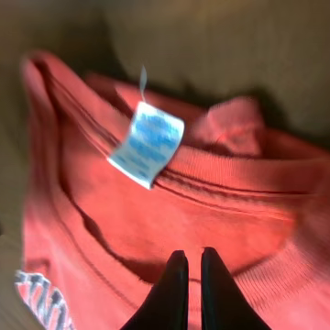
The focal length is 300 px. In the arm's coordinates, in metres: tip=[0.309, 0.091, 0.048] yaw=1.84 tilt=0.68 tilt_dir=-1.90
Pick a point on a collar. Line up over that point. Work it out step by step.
Collar: at (230, 169)
Spot straight below the gripper: (244, 240)
Error right in the image ≈ -0.006 m
Error up in the image ≈ 0.030 m
Image right, in the arm's axes = (cos(yaw), sin(yaw)) = (cos(1.84), sin(1.84)) = (-0.266, 0.964)
Image up, in the arm's axes = (-sin(yaw), cos(yaw)) = (-0.964, -0.266)
Move = error right * image right + error up * image up = -0.006 * (-0.266, 0.964) + 0.030 * (-0.964, -0.266) = (-0.027, -0.014) m
New position = tip + move = (0.309, 0.091) + (-0.027, -0.014) = (0.282, 0.077) m
Length of the move = sqrt((-0.027)^2 + (-0.014)^2) = 0.030 m
Lined up before moving (within 0.02 m)? 0.030 >= 0.02, so no
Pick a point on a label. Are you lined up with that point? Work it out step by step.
Label: at (146, 142)
Spot straight below the gripper: (244, 240)
Error right in the image ≈ -0.051 m
Error up in the image ≈ 0.042 m
Image right, in the arm's axes = (cos(yaw), sin(yaw)) = (cos(1.84), sin(1.84)) = (-0.266, 0.964)
Image up, in the arm's axes = (-sin(yaw), cos(yaw)) = (-0.964, -0.266)
Move = error right * image right + error up * image up = -0.051 * (-0.266, 0.964) + 0.042 * (-0.964, -0.266) = (-0.027, -0.060) m
New position = tip + move = (0.309, 0.091) + (-0.027, -0.060) = (0.282, 0.031) m
Length of the move = sqrt((-0.027)^2 + (-0.060)^2) = 0.066 m
Lined up (within 0.02 m)? 0.066 >= 0.02, so no
